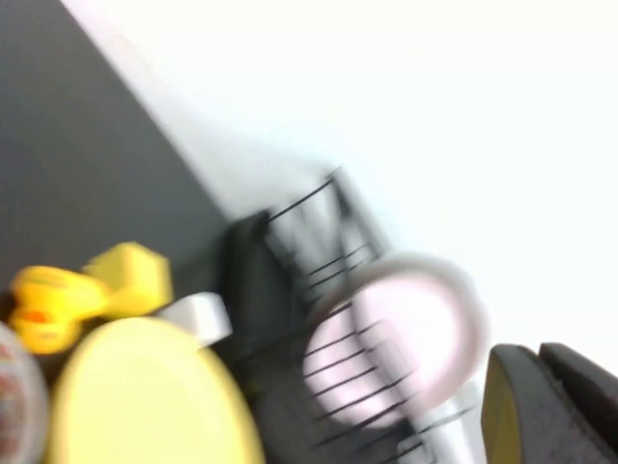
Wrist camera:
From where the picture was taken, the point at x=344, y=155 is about 685 millimetres away.
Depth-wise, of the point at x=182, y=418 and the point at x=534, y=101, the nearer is the point at x=182, y=418.
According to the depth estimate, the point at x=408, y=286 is 607 millimetres from the camera.
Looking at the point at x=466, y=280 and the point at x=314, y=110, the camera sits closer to the point at x=314, y=110.
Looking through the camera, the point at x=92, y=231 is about 427 millimetres away.
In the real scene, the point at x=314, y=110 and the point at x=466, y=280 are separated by 313 millimetres, point to point.
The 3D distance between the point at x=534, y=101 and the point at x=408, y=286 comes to 265 millimetres.
